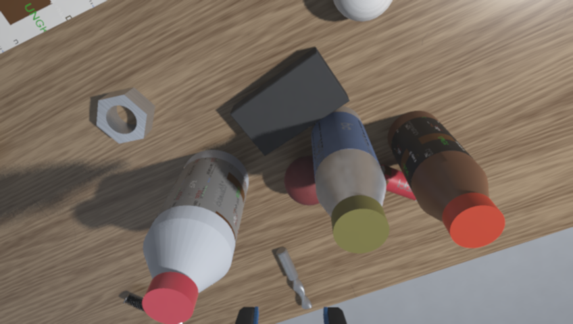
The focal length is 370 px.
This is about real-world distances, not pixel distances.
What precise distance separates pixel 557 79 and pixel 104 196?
1.345 ft

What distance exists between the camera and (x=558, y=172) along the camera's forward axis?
13.34 inches

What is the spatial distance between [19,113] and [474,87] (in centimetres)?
38.5

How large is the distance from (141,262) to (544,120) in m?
0.41

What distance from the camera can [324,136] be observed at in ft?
0.89

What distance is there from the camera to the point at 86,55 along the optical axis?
0.985 feet

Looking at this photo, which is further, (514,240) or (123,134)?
(514,240)

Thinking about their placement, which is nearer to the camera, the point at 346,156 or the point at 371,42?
the point at 346,156

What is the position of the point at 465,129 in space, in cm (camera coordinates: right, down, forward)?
(15.3, -2.8, 32.2)

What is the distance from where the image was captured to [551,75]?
29.8 centimetres

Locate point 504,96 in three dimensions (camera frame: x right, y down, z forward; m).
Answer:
(0.179, -0.053, 0.308)

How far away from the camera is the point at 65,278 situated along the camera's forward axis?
1.363 ft

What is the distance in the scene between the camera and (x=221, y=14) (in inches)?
11.15

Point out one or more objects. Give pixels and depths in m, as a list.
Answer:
- ball [301, 181]: 0.304 m
- box [290, 102]: 0.292 m
- nut [116, 123]: 0.316 m
- bottle [349, 181]: 0.216 m

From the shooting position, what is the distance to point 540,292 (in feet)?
5.23

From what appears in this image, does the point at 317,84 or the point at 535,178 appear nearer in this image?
the point at 317,84

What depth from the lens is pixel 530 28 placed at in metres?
0.28

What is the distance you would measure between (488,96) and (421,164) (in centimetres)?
11.0
